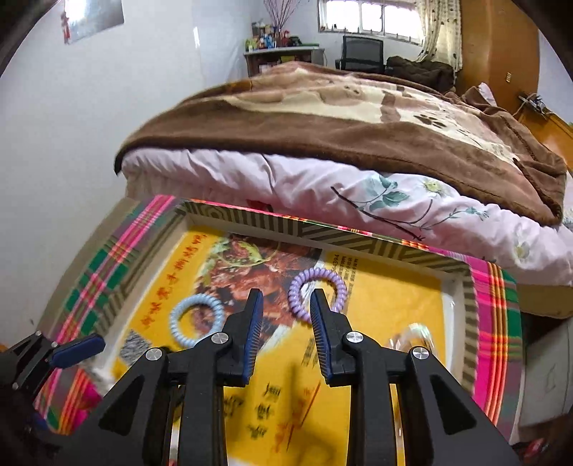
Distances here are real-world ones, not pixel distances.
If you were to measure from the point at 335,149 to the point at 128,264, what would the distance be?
1.412ft

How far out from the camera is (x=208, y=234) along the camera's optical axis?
9.82 inches

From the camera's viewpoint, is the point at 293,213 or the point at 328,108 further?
the point at 328,108

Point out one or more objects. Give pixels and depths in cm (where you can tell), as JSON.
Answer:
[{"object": "pale floral sheet", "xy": [394, 201], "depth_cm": 34.9}, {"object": "lid", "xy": [250, 219], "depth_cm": 22.6}, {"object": "brown blanket", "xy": [358, 118], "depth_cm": 55.8}, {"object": "purple coil bracelet", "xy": [341, 291]}]

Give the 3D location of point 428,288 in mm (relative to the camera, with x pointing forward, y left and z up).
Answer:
(181, -141, -46)

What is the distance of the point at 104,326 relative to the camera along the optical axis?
0.153m

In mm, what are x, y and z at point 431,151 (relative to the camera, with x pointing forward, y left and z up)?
(453, -389, 237)

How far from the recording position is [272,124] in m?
0.535

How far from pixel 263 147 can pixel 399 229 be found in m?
0.328

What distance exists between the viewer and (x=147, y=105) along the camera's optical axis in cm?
101.4

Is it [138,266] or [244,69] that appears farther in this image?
[244,69]

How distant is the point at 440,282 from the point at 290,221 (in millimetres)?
166

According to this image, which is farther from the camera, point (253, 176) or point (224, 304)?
point (253, 176)

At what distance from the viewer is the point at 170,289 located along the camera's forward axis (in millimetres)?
206

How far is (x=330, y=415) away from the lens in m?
0.123

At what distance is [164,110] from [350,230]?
1592 mm

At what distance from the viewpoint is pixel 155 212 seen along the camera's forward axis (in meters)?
0.293

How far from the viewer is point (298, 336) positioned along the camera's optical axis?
16.7cm
